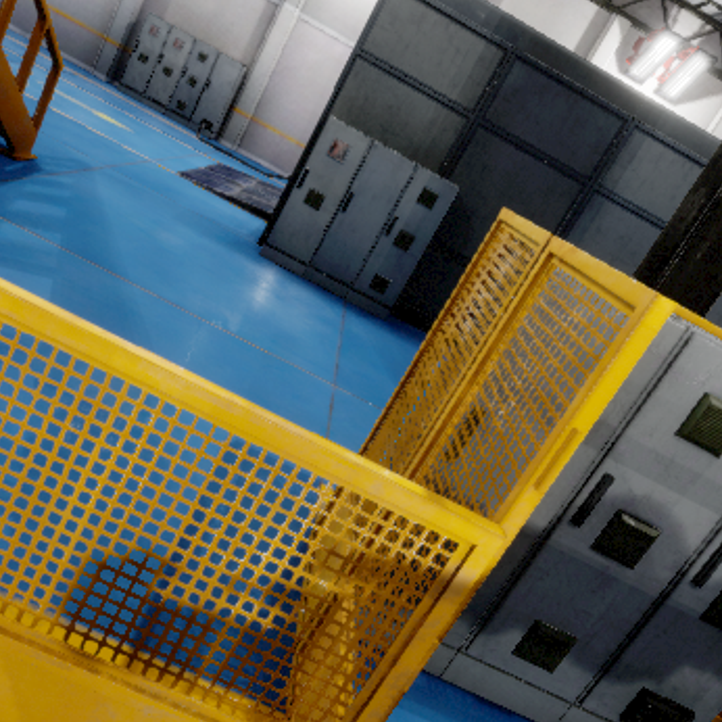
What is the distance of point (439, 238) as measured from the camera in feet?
33.3

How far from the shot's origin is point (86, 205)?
24.9 feet

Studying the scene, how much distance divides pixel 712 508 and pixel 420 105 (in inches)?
303

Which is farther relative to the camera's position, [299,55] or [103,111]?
[299,55]

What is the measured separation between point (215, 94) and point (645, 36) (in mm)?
11775

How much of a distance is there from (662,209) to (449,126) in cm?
344

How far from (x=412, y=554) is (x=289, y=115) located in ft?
60.4

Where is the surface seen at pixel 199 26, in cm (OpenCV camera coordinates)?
(-445, -922, 1779)

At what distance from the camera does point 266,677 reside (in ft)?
9.93

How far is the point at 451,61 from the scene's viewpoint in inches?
366

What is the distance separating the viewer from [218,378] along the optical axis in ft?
17.7

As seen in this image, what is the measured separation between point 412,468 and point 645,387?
115 cm

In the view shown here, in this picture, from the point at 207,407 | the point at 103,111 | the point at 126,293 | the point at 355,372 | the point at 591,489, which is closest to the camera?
the point at 207,407

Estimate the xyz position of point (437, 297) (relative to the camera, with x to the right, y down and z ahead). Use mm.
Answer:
(1181, -1028, 10444)

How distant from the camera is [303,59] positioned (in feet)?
59.3

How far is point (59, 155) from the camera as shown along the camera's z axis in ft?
29.3

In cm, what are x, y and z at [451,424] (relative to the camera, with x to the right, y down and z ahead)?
(37, 25, 275)

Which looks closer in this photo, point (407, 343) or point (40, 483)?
point (40, 483)

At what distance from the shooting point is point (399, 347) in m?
9.01

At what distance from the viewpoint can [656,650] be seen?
3507mm

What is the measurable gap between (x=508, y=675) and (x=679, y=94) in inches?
736

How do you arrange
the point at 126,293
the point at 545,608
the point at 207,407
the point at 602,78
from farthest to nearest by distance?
1. the point at 602,78
2. the point at 126,293
3. the point at 545,608
4. the point at 207,407

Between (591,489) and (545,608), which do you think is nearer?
(591,489)
